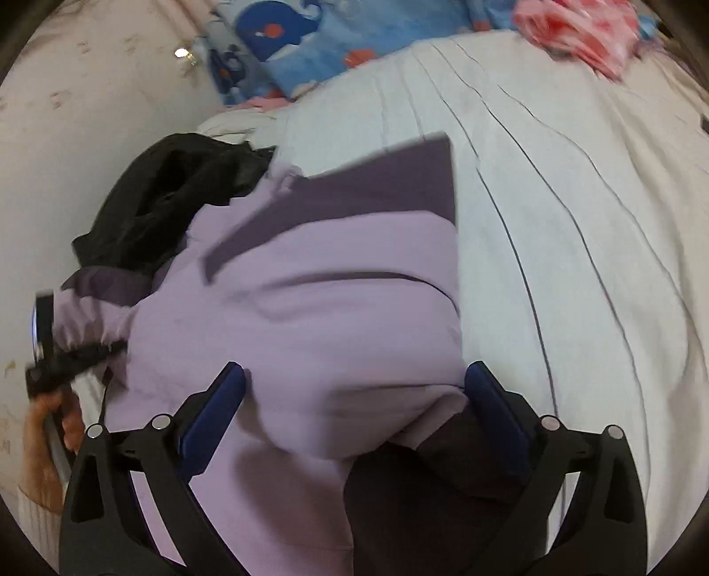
Question: How much distance separates the camera from the point at (x=472, y=285) in cm? Roughly is fine. Answer in a sentence.
Answer: I'd say 18 centimetres.

Question: Taking the point at (x=490, y=292) as the closer one, how much farther is the point at (x=194, y=81) in cm? Roughly is fine. Tell me briefly.
Answer: Around 58 centimetres deeper.

Question: Is the distance from the camera to the point at (x=519, y=159) smaller than the distance from the camera to the point at (x=563, y=238)?
Answer: No.

Question: Calculate the distance from the point at (x=563, y=238) to the point at (x=472, y=285). Report lengths in cm. Roughly is fine. Tell me briefly.
Answer: About 8 centimetres apart.

Question: How far off is the point at (x=575, y=270) from whoever took this picture in cm? Roughly is fine. Answer in a sentence.
Answer: The depth is 14 centimetres.

